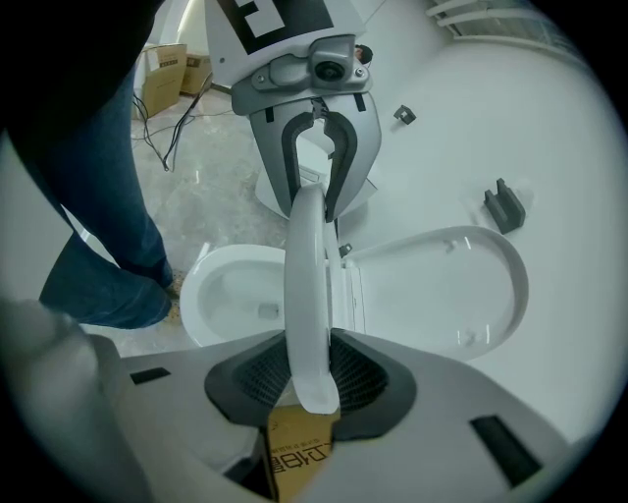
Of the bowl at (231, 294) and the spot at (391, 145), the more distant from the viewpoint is the spot at (391, 145).
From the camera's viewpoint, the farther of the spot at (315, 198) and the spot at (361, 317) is the spot at (361, 317).
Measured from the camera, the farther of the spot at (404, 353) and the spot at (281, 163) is the spot at (281, 163).
